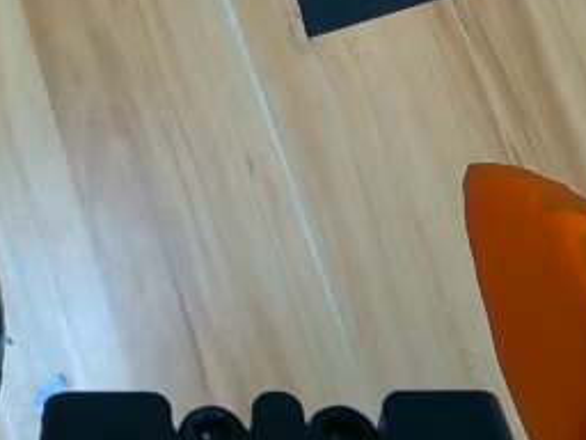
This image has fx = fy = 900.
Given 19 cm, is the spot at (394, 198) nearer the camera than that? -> No
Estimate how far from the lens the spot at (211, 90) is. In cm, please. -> Estimated at 39.7 cm.
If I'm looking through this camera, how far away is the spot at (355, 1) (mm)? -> The camera is 408 mm from the spot at (355, 1).
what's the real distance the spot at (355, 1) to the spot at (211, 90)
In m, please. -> It's about 0.078 m.
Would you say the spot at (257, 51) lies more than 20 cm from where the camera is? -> Yes
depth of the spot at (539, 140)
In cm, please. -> 40.6 cm or so.
